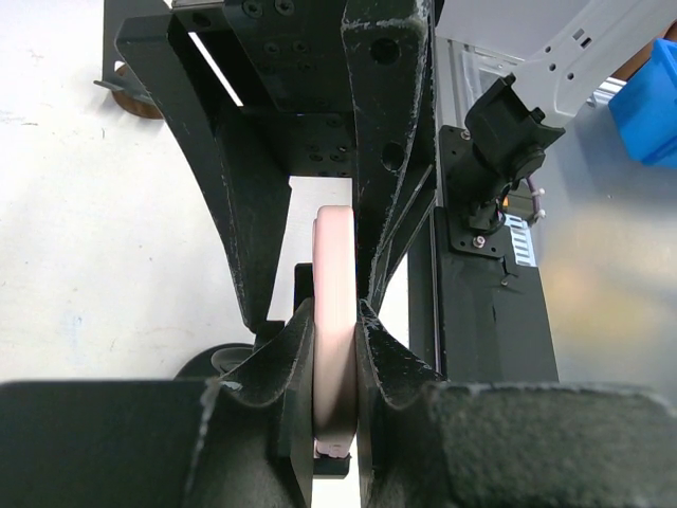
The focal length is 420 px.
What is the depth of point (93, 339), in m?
0.346
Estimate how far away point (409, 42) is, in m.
0.107
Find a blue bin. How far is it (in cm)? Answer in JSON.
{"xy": [642, 108], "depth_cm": 64.4}
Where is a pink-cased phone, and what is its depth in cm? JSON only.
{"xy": [334, 370], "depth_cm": 11.0}
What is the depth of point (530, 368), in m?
0.436
